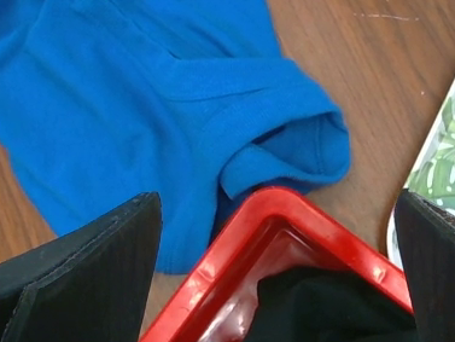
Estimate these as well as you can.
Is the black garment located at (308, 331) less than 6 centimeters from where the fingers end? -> No.
